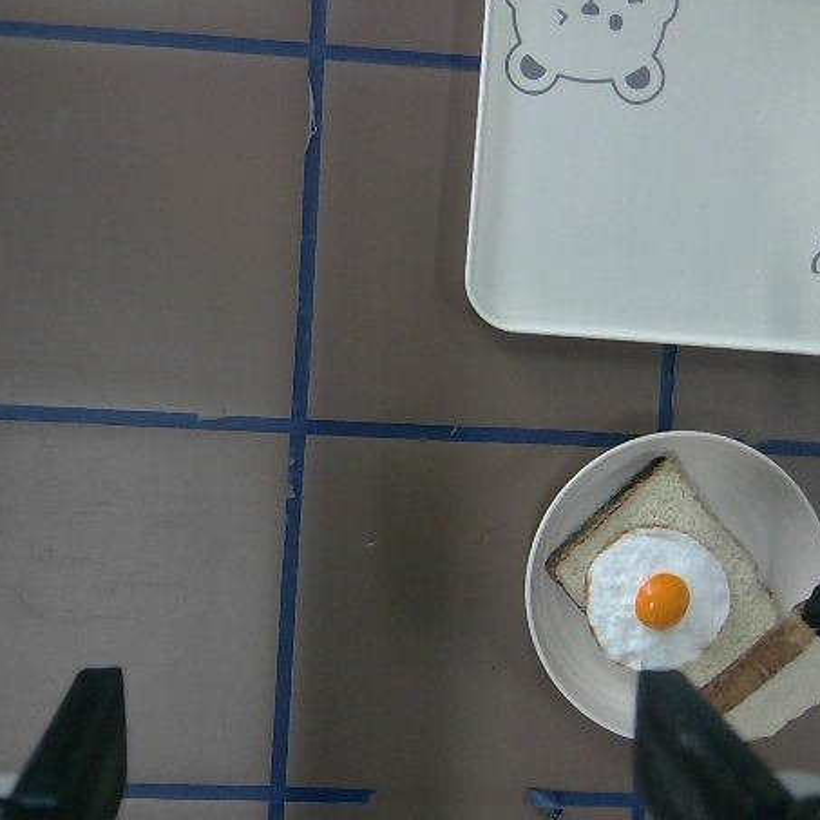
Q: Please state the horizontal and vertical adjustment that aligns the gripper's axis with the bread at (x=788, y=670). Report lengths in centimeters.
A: 21.9 to the right / 10.4 down
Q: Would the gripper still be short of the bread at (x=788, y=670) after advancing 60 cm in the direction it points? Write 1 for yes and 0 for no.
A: 0
